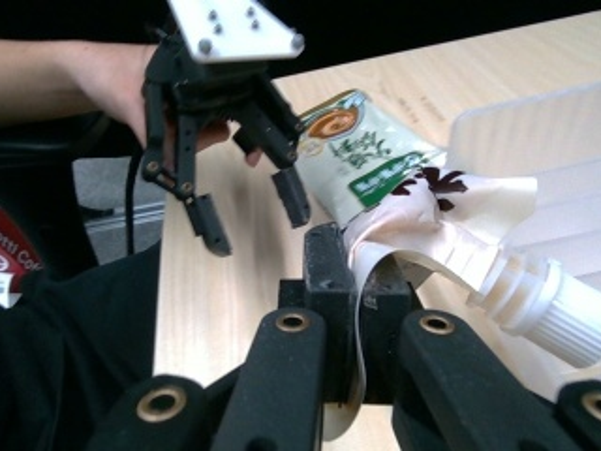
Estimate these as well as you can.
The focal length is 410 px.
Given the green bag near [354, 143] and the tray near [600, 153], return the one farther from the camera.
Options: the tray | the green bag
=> the green bag
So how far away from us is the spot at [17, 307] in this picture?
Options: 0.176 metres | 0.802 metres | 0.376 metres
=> 0.376 metres
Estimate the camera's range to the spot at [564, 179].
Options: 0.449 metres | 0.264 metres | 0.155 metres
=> 0.264 metres
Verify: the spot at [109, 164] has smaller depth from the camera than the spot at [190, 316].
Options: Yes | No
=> No
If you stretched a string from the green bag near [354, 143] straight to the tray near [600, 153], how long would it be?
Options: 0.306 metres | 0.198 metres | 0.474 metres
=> 0.198 metres
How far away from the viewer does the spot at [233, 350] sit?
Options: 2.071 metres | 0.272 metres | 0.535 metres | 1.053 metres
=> 0.272 metres
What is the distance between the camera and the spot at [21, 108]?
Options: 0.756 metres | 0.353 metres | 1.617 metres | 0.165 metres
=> 0.353 metres
